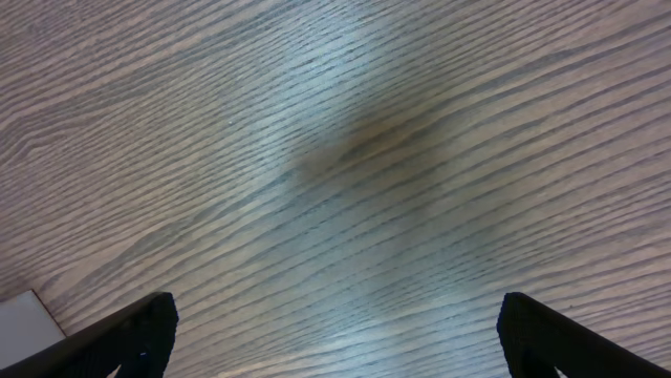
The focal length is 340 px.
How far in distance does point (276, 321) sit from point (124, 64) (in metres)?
0.194

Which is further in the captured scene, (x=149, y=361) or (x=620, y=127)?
(x=620, y=127)

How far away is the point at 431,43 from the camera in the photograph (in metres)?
0.189

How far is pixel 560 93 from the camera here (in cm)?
19.0

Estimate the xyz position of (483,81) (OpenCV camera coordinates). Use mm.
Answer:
(86, -60, 191)

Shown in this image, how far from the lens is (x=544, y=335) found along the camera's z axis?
0.243 feet

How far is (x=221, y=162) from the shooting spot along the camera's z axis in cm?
21.5

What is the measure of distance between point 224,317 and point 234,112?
0.476ft

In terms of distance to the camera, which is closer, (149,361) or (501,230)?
(149,361)

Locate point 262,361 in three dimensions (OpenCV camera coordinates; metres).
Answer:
(-0.052, 0.129, 0.251)

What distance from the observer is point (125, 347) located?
2.93 inches

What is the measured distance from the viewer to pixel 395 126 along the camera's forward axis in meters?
0.201

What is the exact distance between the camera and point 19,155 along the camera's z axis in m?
0.224

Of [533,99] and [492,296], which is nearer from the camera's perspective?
[533,99]

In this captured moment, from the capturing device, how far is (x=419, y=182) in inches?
8.21

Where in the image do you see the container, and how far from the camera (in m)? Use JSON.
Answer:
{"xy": [23, 328], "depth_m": 0.236}

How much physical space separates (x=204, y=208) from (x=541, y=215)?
0.700ft

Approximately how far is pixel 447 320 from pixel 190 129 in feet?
0.691
